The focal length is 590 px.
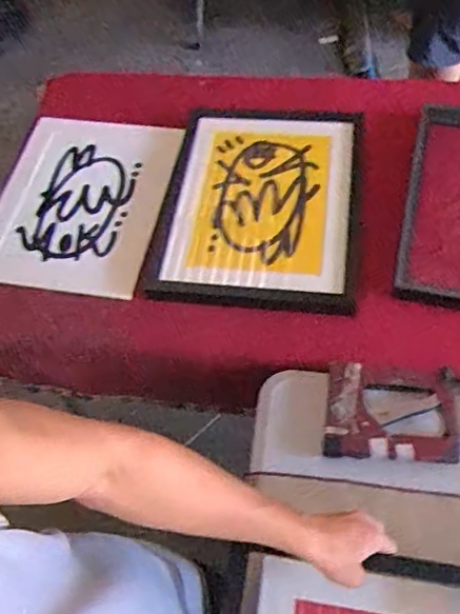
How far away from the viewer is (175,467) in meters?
0.489

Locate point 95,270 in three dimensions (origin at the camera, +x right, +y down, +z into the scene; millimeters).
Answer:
(-214, -59, 941)

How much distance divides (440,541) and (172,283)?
49.1cm

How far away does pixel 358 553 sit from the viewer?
0.587m

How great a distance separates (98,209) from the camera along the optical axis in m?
1.005

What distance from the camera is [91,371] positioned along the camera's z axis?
0.923m

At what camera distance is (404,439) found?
748 millimetres

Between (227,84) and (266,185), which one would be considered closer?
(266,185)

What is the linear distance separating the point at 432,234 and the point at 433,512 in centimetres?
64.2

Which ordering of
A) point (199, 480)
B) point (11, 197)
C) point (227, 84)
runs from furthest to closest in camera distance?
point (227, 84) > point (11, 197) > point (199, 480)

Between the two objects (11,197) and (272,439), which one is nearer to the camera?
(272,439)

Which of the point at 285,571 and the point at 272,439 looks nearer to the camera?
the point at 285,571

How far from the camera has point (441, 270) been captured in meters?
1.242

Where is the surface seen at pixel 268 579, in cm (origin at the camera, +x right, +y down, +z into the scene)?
(4.3, 30.2, 65.7)

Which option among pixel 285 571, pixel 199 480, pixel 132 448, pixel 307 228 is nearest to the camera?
pixel 132 448

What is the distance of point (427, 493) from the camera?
2.371ft

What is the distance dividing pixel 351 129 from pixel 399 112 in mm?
108

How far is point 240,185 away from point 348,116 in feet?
0.889

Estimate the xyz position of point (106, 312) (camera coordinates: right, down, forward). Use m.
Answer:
(-0.191, 0.008, 0.916)

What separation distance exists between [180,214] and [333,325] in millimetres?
297

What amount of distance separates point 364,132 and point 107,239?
485 millimetres

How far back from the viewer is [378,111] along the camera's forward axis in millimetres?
1085

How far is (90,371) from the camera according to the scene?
3.030ft
